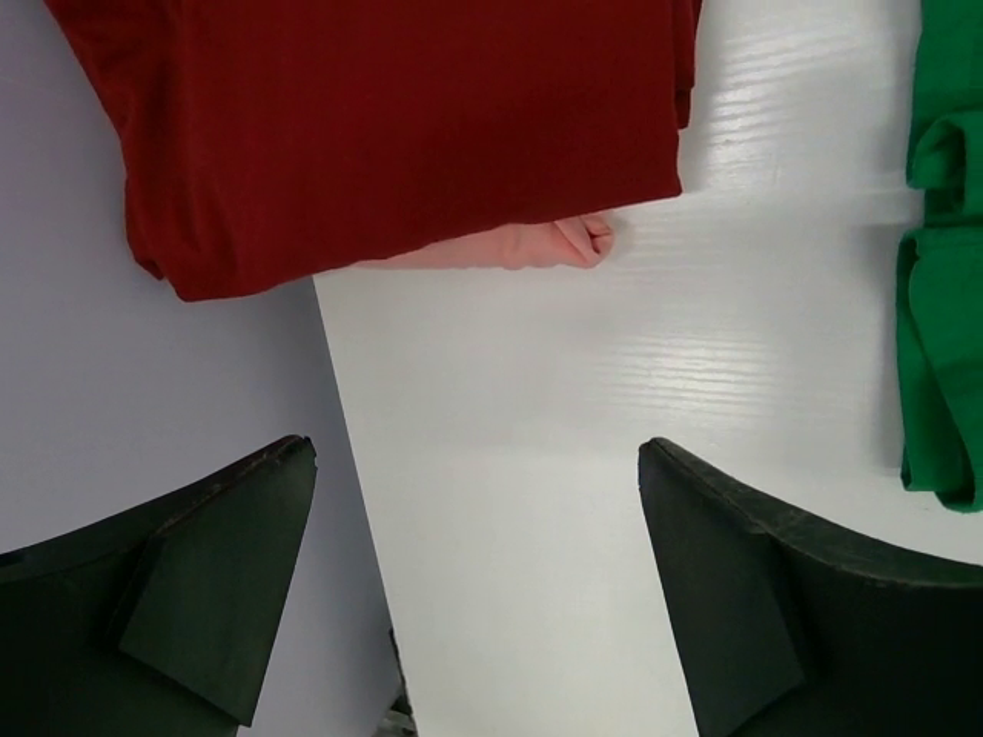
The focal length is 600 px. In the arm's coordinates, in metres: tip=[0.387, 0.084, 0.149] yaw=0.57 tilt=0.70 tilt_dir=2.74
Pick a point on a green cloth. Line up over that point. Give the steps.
Green cloth: at (940, 257)
Where the gripper would land: (612, 325)
Gap right in the picture ≈ 0.108 m
Gap up in the picture ≈ 0.039 m
Picture right, in the arm's axes = (cos(yaw), sin(yaw)) = (cos(0.57), sin(0.57)) = (0.842, 0.540)
Picture up, in the arm's axes = (-sin(yaw), cos(yaw)) = (-0.540, 0.842)
Move = gap right × picture right + gap up × picture up = 0.108 × (0.842, 0.540) + 0.039 × (-0.540, 0.842) = (0.070, 0.091) m
New position = tip + move = (0.387, 0.084) + (0.070, 0.091) = (0.457, 0.175) m
Length of the move = √(0.070² + 0.091²) = 0.115 m
Already lined up (within 0.02 m)? 0.115 ≥ 0.02, so no
